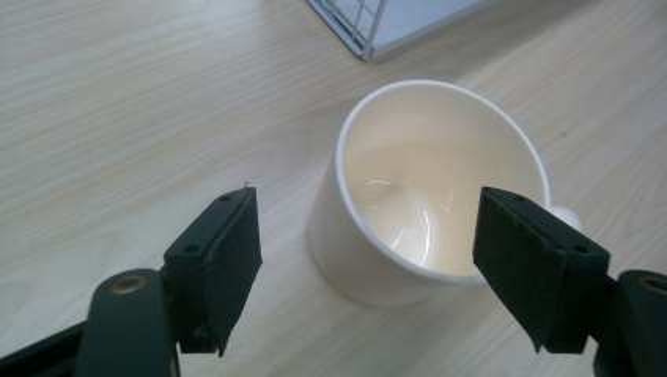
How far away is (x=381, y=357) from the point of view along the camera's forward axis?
0.594 feet

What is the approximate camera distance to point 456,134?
160 millimetres

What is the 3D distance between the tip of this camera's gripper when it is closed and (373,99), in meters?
0.04

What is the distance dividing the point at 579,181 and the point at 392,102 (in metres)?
0.19

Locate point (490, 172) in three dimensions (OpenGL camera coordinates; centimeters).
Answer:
(7.2, 0.8, -15.8)

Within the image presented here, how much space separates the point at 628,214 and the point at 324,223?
0.790ft

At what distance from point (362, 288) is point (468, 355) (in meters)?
0.08

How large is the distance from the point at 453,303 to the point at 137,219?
18.5cm

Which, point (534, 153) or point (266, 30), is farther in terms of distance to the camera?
point (266, 30)

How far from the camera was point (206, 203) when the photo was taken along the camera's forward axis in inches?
7.67

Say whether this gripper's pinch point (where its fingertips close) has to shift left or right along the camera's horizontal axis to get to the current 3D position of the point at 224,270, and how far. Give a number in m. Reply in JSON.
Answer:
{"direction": "left", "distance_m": 0.034}

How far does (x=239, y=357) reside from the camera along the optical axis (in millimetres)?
169

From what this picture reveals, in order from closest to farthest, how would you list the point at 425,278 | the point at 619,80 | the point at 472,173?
1. the point at 425,278
2. the point at 472,173
3. the point at 619,80

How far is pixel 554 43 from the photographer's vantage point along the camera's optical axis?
1.001 feet

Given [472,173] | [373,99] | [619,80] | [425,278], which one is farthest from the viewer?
[619,80]

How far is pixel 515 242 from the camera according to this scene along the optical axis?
0.08m

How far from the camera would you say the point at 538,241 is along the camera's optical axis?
0.241 feet

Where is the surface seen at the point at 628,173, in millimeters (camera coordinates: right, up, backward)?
(228, 12, -262)

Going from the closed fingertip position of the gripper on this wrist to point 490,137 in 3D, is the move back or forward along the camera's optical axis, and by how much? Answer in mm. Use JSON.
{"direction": "forward", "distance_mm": 36}

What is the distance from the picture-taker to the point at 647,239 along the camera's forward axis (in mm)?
243

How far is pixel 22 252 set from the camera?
0.17m

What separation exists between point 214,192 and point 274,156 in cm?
4.2

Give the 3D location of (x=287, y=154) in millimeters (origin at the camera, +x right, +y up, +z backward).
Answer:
(-29, 22, -216)

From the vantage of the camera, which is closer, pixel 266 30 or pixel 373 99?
pixel 373 99

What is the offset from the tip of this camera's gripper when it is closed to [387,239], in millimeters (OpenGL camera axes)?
(23, -23, -91)

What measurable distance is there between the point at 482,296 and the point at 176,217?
183mm

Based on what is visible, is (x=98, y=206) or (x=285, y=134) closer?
(x=98, y=206)
